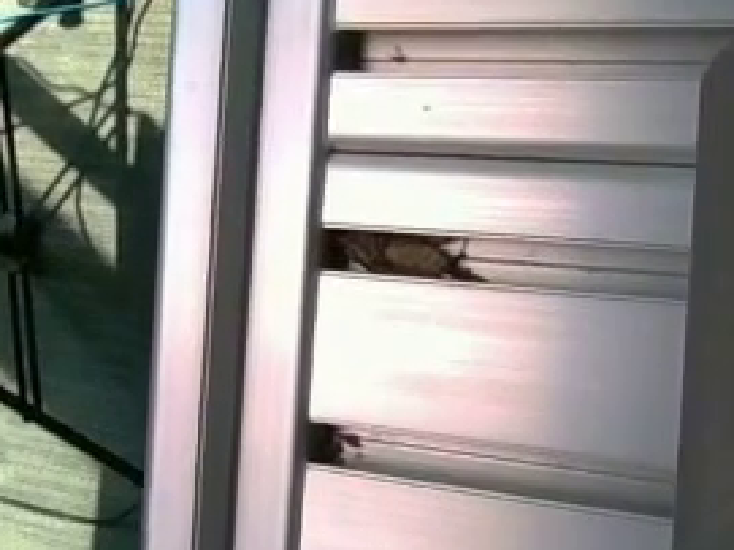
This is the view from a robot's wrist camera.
How far from the surface at (44, 448) is the surface at (540, 467)?
A: 179.1 centimeters
B: 98.8 centimeters
C: 54.5 centimeters
Answer: B: 98.8 centimeters
What depth would a depth sensor at the camera report for the surface at (689, 158)?
A: 24.4 centimeters
B: 42.0 centimeters
Answer: A: 24.4 centimeters
What's the distance to the surface at (44, 448) from the camera position?
A: 250.7 centimeters
B: 114.9 centimeters
C: 24.1 centimeters
D: 52.6 centimeters
Answer: B: 114.9 centimeters
Say which is more distant from the camera: the surface at (88, 20) or the surface at (608, 82).
A: the surface at (608, 82)
B: the surface at (88, 20)
Answer: B: the surface at (88, 20)
Seen from the camera, which is farther off, the surface at (578, 125) or the surface at (33, 12)?
A: the surface at (33, 12)
B: the surface at (578, 125)
Answer: A: the surface at (33, 12)
Find the depth of the surface at (540, 467).
A: 25.3 centimeters
B: 38.0 centimeters
Answer: A: 25.3 centimeters
